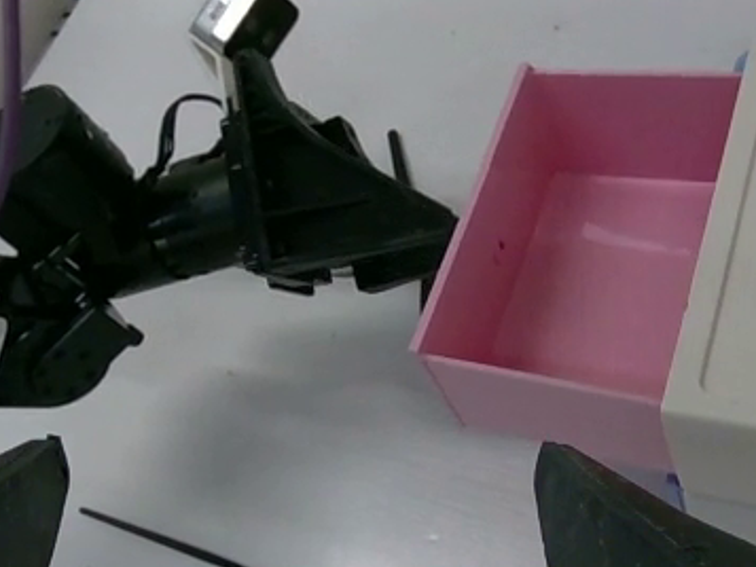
Give the lateral move that would center the gripper on the pink drawer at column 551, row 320.
Answer:
right: 12.6 cm
How much more forward travel do the fingers need to be level with the pink drawer?
Answer:
22.7 cm
